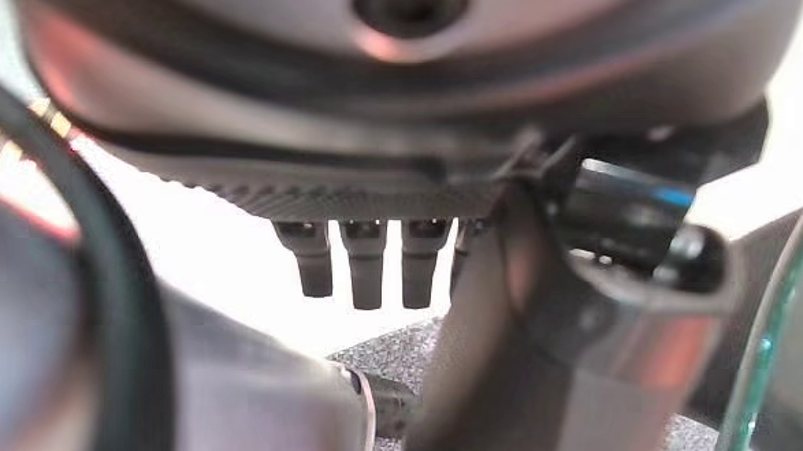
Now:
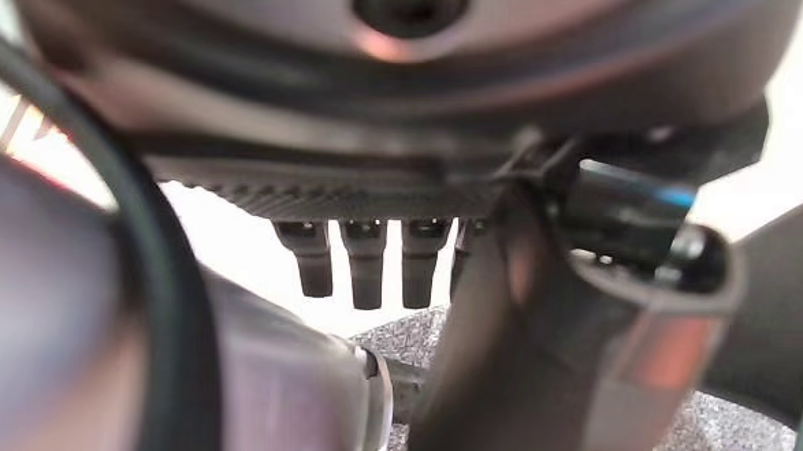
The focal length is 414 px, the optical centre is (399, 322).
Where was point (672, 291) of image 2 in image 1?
on the gripper
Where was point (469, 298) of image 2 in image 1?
on the gripper
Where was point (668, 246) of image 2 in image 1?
on the gripper
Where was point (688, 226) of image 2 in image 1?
on the gripper
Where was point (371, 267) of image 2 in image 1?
on the gripper
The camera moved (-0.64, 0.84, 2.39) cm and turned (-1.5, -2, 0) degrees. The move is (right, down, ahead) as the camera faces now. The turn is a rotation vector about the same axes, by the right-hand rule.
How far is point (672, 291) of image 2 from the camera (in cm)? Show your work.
In image 1: it moves with the camera, so can't triangulate
Depth by eye: about 6.2 cm
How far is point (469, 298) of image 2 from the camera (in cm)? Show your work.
In image 1: it moves with the camera, so can't triangulate
Depth by eye: about 8.2 cm
